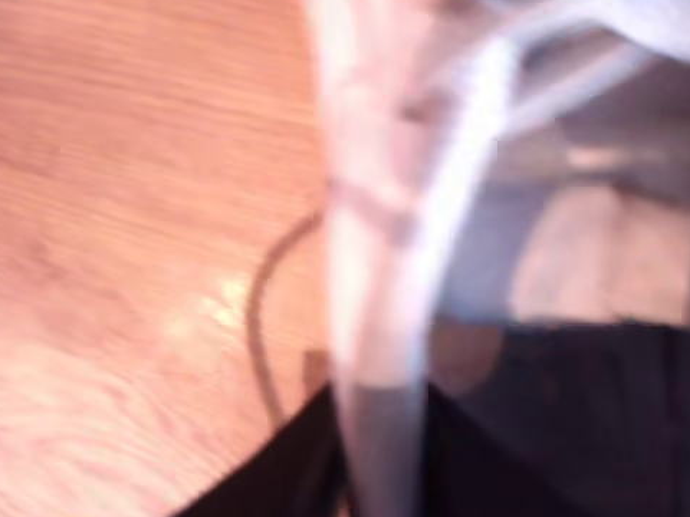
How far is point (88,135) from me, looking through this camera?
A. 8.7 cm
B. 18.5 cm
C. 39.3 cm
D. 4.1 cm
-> B
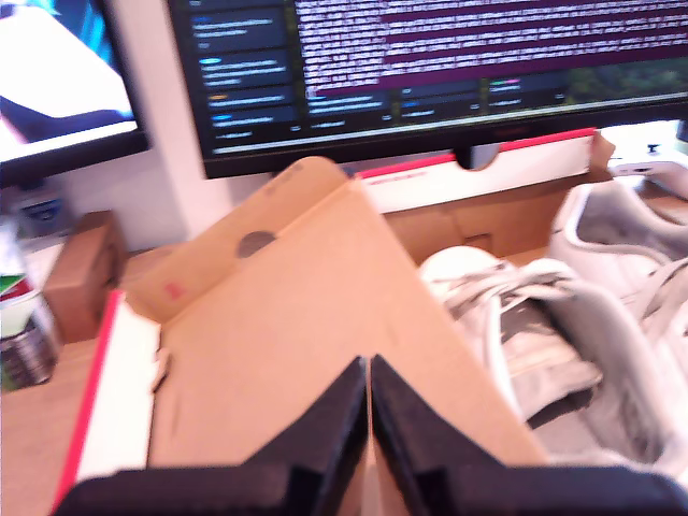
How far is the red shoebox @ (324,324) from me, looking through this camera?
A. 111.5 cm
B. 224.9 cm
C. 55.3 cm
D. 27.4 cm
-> D
